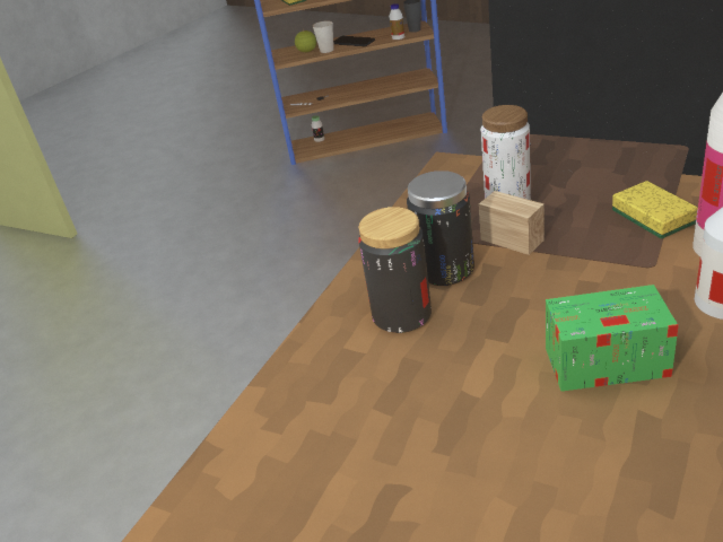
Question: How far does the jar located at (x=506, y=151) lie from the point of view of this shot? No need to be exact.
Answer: About 99 cm

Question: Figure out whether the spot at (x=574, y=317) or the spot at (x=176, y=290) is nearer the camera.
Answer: The spot at (x=574, y=317)

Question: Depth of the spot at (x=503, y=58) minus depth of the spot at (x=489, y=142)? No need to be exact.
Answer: About 48 cm

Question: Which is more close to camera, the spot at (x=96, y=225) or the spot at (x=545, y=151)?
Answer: The spot at (x=545, y=151)

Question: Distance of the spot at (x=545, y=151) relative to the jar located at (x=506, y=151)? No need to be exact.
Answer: About 25 cm

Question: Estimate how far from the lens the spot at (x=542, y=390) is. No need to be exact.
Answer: About 79 cm

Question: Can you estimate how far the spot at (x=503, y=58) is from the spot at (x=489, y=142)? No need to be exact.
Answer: About 55 cm

